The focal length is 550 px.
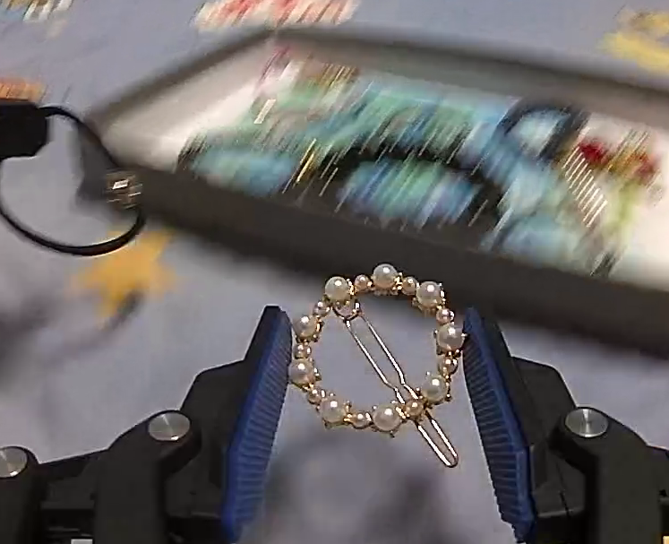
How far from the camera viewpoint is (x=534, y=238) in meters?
0.22

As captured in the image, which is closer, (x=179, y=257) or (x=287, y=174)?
(x=179, y=257)

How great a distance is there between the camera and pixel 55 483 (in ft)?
0.24

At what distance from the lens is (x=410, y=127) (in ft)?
0.98

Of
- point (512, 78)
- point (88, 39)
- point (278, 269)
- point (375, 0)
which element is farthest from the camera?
point (375, 0)

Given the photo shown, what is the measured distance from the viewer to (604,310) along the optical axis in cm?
16.2

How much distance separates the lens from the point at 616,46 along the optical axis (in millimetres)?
412

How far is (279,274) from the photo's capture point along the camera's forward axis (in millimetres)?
211

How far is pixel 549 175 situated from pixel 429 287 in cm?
15.9

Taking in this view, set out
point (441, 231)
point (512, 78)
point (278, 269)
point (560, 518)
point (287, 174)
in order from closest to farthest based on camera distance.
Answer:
point (560, 518) → point (441, 231) → point (278, 269) → point (287, 174) → point (512, 78)

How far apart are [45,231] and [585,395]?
23.7 centimetres

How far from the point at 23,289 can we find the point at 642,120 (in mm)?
342

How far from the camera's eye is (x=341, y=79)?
0.35 m

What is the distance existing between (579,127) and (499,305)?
16.8 cm

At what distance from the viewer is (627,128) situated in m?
0.28

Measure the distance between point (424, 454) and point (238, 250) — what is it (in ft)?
0.37

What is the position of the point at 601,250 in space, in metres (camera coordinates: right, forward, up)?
(0.110, 0.210, 0.006)

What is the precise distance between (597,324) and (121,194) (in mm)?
206

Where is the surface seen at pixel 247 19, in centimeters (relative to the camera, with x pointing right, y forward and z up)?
(-8.2, 46.1, 22.7)

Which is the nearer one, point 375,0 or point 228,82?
point 228,82

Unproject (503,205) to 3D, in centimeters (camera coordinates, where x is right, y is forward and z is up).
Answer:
(7.6, 23.8, 2.9)

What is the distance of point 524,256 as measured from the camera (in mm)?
163

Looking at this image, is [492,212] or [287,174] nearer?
[492,212]
